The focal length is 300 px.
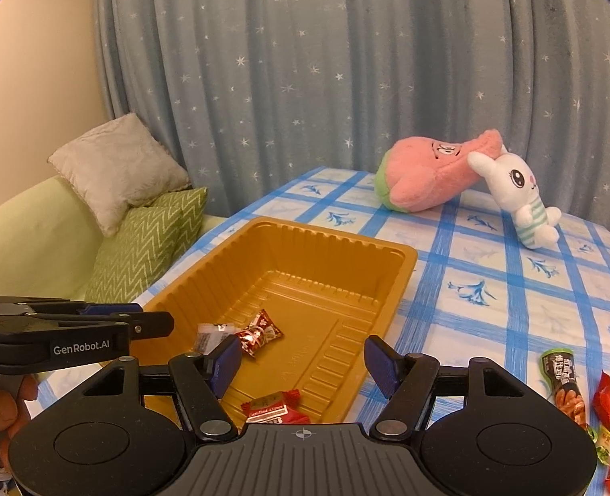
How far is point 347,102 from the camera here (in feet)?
2.290

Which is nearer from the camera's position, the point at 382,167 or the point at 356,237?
the point at 356,237

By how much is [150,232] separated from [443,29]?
97.0 cm

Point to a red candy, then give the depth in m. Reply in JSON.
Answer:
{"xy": [259, 333], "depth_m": 0.288}

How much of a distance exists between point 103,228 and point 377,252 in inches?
35.97

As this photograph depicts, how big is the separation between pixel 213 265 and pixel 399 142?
1.260 feet

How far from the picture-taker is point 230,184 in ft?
3.642

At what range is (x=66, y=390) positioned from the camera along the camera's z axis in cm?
23.6

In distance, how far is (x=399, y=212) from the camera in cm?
52.8

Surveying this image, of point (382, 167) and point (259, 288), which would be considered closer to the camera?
point (259, 288)

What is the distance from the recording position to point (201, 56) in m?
0.849

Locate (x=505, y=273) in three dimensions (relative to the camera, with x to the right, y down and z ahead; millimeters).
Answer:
(283, 31, 355)

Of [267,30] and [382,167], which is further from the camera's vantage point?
[267,30]

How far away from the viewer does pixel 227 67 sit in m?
0.769

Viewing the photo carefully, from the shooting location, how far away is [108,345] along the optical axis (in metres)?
0.121

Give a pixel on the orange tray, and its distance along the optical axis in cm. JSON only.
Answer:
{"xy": [399, 284], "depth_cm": 26.6}

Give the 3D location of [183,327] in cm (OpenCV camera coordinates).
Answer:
(-12.8, 8.2, 29.0)

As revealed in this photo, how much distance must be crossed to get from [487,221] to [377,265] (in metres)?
0.310

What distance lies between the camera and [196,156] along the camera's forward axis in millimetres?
1058
